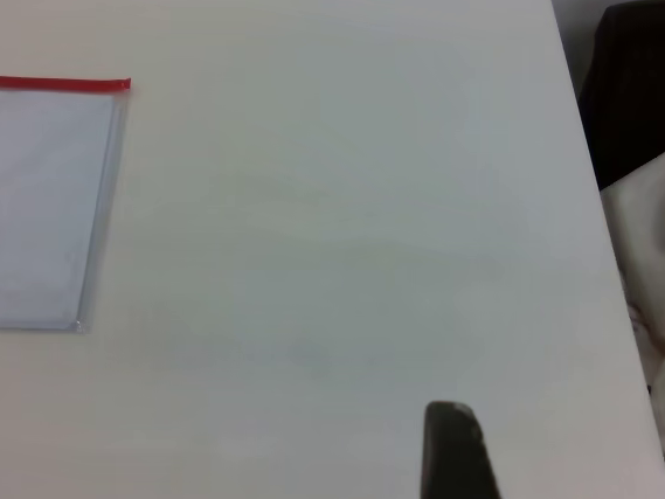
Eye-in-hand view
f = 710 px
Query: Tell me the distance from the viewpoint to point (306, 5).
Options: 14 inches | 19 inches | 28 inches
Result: 28 inches
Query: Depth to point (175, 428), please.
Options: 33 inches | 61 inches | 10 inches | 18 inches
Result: 18 inches
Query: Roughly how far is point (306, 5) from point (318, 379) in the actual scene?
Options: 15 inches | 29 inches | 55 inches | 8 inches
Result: 15 inches
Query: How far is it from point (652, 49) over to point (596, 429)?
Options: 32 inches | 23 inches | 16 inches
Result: 23 inches
